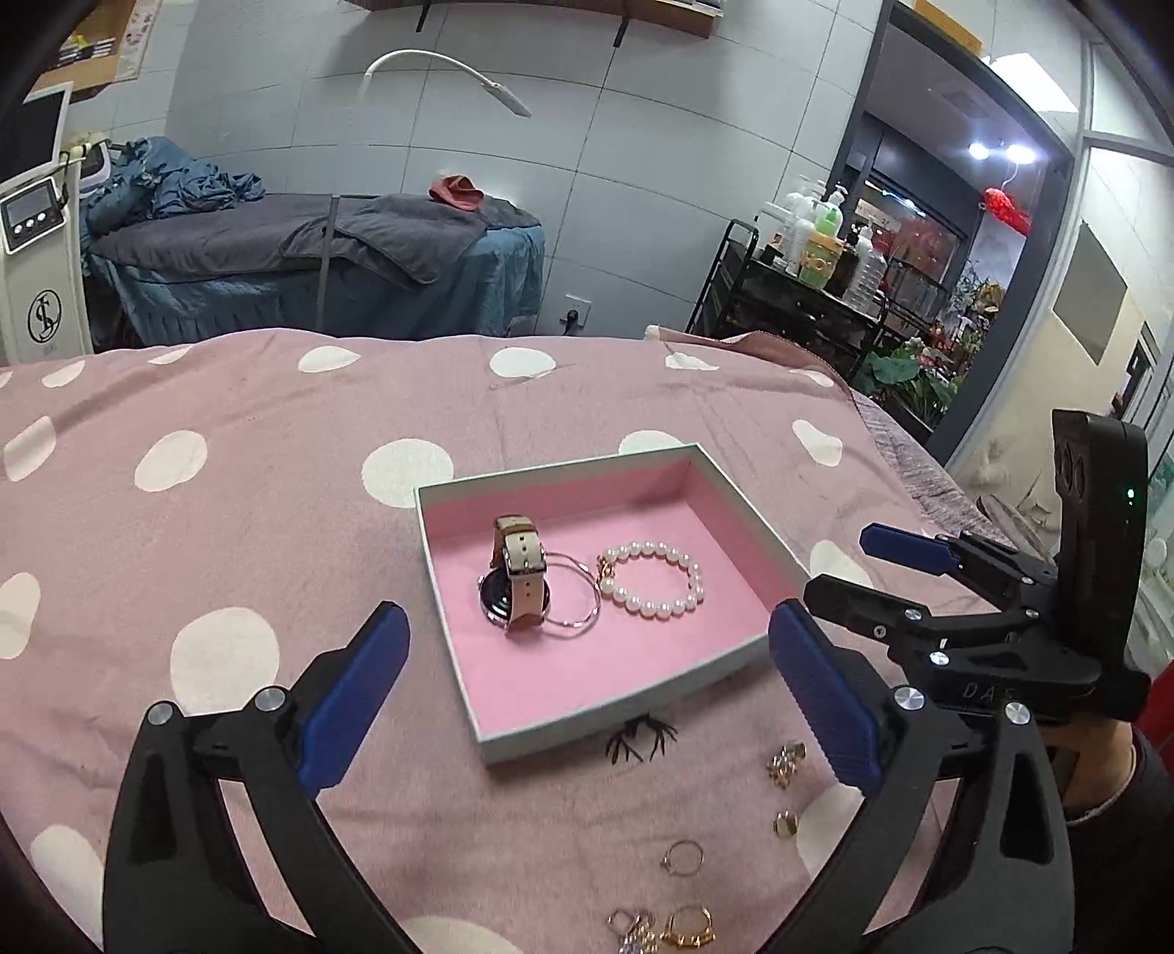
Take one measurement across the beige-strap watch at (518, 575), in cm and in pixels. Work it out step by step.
Physical size: about 5.8 cm
Edge pixels: (518, 515), (518, 625)
Size in the image = 625 - 515 = 110 px
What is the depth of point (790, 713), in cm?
21.3
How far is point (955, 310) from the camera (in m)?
3.28
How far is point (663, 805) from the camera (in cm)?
16.9
